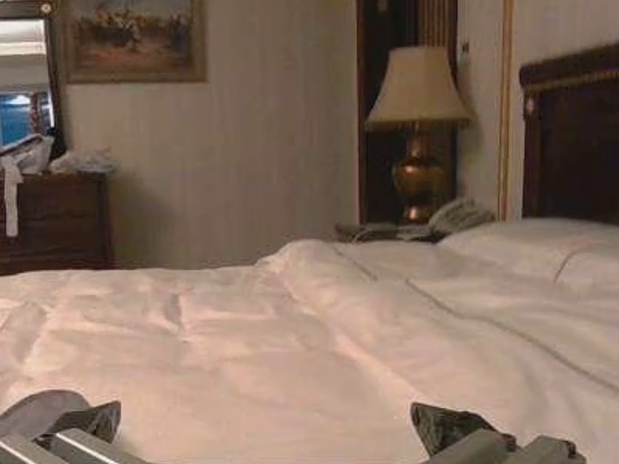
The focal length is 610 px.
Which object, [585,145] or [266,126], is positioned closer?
[585,145]

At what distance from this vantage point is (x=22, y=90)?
3.394 m

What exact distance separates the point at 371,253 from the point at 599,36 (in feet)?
3.430

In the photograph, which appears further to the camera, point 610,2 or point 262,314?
point 610,2

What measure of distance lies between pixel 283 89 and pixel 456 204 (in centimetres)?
176.1

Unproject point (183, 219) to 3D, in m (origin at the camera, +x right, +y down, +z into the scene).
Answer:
(-0.798, -0.077, 3.796)

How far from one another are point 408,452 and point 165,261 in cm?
330.7

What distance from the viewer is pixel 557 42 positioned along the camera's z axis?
2.212 m

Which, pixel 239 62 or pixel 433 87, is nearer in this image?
pixel 433 87

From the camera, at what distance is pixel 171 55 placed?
365.6 centimetres

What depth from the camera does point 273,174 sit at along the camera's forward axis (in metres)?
3.935

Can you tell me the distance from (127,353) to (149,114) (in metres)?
2.901

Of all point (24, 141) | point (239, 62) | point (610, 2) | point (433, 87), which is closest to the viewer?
point (610, 2)

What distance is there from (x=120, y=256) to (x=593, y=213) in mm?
2678

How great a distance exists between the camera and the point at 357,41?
3.911 meters

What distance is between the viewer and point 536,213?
2.241 meters

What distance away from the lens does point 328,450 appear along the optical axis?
2.182 ft

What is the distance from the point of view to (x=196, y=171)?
3.786m

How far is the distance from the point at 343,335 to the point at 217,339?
22.2cm

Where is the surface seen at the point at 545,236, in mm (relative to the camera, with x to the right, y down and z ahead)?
(646, 16, 1765)

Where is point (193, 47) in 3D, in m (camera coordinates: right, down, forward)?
(-0.709, -1.114, 3.690)

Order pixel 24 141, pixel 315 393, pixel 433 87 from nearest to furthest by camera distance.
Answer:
1. pixel 315 393
2. pixel 433 87
3. pixel 24 141

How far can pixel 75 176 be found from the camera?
3.086m
